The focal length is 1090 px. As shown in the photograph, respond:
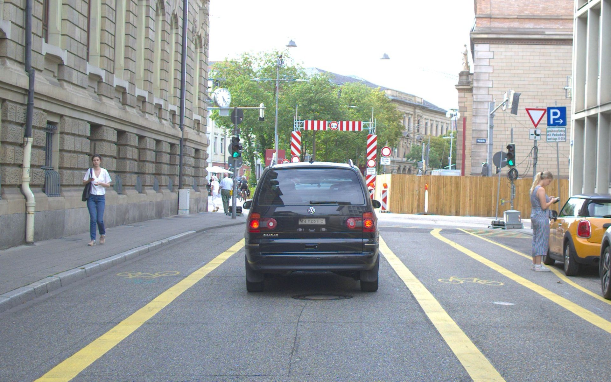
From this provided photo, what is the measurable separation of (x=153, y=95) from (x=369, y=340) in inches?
961

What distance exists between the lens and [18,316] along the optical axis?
12358mm

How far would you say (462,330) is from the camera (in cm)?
1128

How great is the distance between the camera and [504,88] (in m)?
59.1

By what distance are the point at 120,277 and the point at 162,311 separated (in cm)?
475

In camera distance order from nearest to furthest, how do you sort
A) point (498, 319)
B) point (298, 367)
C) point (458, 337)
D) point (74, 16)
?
point (298, 367), point (458, 337), point (498, 319), point (74, 16)

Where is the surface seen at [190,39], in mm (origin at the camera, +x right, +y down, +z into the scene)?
(-4352, -5626, 41934)

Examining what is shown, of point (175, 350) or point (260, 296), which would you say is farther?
point (260, 296)

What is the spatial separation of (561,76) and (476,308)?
1870 inches

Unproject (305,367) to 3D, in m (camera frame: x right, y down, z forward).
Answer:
(0.02, 1.47, 8.98)

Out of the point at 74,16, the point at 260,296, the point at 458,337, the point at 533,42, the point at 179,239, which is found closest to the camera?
the point at 458,337

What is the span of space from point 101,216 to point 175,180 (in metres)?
16.7

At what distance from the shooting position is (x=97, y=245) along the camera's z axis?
21.9m

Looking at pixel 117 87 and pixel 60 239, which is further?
pixel 117 87

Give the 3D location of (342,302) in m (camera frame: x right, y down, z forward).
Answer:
(0.49, 1.44, 13.68)

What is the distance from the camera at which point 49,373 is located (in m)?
8.76

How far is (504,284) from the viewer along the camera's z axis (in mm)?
16898

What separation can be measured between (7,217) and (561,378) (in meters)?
12.8

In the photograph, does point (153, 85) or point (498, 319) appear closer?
point (498, 319)

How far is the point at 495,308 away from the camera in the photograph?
13476mm

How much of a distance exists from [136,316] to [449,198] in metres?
43.3

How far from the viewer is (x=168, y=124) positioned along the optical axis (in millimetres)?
36246

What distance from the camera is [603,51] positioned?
3750 cm
